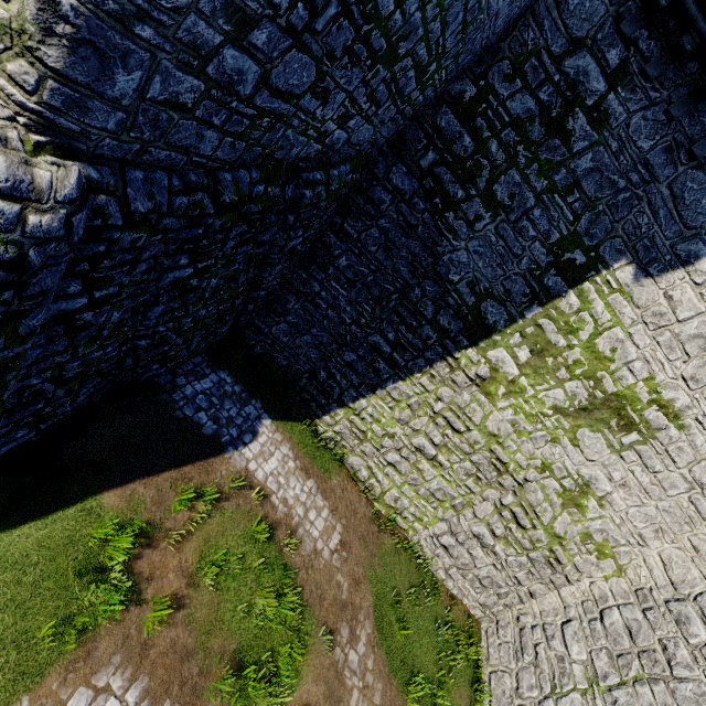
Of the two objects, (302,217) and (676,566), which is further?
(676,566)

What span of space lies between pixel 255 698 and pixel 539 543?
9.63 metres

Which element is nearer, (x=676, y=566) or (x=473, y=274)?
(x=473, y=274)

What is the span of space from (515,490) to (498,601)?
476cm

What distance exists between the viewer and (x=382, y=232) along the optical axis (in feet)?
32.4

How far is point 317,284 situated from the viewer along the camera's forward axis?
10297mm

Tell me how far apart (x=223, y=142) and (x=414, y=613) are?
12.8 meters

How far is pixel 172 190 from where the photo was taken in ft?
14.9

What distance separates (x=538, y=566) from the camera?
1215cm

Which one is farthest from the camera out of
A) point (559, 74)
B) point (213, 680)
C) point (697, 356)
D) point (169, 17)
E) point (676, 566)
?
point (676, 566)

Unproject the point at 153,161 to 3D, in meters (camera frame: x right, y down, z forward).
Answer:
(-2.34, -2.25, 4.14)

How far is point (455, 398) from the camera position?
11.1m

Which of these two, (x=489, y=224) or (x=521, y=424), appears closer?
(x=489, y=224)

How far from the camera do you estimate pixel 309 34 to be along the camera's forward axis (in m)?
4.06

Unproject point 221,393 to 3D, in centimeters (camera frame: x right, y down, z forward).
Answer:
(-353, 108, 945)

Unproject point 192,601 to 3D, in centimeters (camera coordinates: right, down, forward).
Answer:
(-306, 474, 673)

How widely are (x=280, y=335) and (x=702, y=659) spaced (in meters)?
14.0

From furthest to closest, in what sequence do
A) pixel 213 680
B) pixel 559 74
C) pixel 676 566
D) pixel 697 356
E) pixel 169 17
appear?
pixel 676 566, pixel 697 356, pixel 559 74, pixel 213 680, pixel 169 17

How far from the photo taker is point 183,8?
2875 millimetres

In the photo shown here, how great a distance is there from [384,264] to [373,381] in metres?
3.59

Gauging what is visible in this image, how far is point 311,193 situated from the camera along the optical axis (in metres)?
7.17

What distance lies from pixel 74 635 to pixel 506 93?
13.3m

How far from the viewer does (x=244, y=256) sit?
23.7 feet
